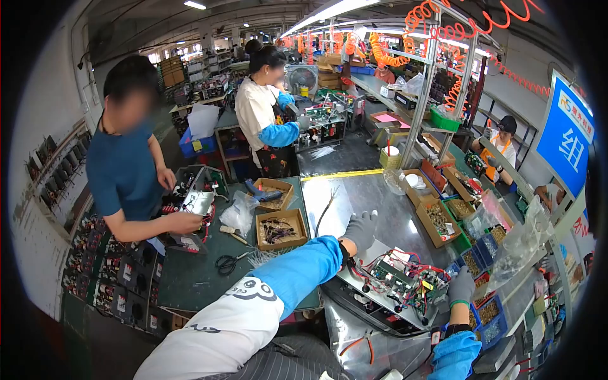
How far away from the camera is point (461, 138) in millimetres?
1828

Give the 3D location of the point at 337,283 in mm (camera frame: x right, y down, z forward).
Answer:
(130, 369, 690)

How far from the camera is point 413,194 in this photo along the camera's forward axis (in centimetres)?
99.2

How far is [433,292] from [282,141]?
3.346ft

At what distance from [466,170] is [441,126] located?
0.677 metres

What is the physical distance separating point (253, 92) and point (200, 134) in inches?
56.56

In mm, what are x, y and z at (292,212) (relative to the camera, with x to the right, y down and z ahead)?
(-56, 114, 942)

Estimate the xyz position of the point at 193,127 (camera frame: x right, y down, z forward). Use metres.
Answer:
(-1.300, -0.726, 1.927)

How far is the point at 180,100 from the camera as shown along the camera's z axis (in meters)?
2.250

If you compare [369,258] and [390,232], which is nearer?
[369,258]

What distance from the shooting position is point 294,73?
79.83 inches

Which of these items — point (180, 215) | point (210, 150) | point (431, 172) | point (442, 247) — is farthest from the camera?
point (210, 150)

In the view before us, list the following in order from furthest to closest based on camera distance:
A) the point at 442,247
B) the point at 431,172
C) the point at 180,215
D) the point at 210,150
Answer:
the point at 210,150 → the point at 431,172 → the point at 442,247 → the point at 180,215

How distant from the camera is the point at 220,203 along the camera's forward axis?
95.9 cm

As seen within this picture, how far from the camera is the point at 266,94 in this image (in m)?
1.023

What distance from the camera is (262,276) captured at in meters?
0.286

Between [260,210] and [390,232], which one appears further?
[260,210]

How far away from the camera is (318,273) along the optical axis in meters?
0.345

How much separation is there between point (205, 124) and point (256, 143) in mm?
1284

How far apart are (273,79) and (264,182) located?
2.073 ft

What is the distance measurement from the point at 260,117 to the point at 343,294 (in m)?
0.916

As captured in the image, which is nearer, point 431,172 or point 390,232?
point 390,232

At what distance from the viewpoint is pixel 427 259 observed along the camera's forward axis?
0.747 m
